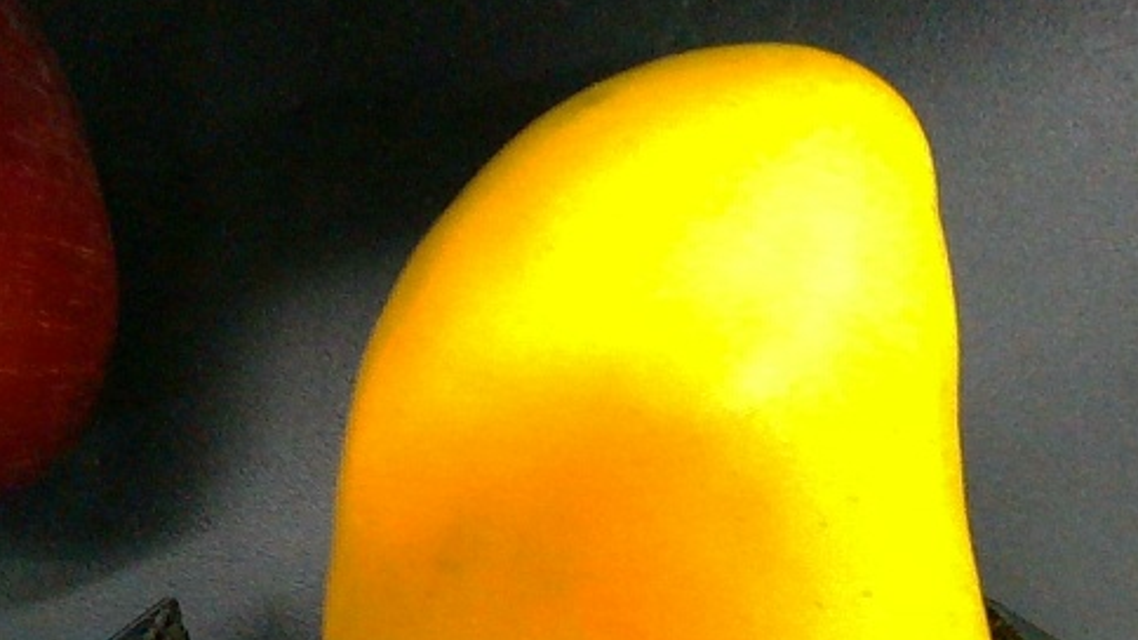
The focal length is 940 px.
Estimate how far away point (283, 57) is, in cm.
12.5
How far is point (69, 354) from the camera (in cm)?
8.9
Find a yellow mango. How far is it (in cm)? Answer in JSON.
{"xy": [668, 544], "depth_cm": 7.0}
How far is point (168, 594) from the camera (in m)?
0.124
